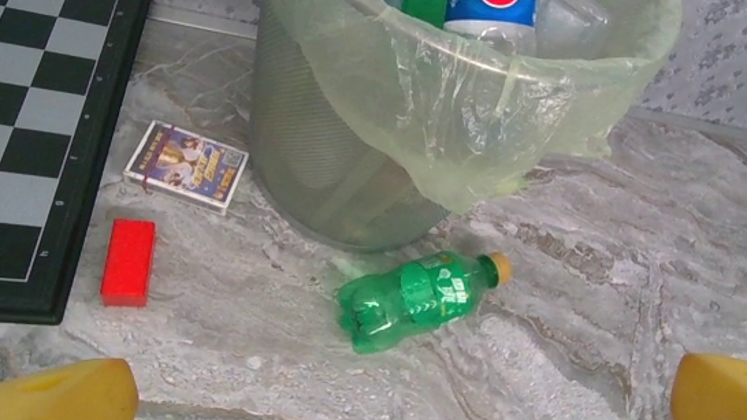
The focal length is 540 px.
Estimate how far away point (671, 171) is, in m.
0.706
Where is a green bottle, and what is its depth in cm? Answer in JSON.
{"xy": [415, 297], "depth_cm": 43.1}
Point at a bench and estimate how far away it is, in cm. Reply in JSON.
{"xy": [608, 308], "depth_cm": 56.2}
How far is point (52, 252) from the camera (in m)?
0.370
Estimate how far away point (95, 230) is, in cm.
42.8
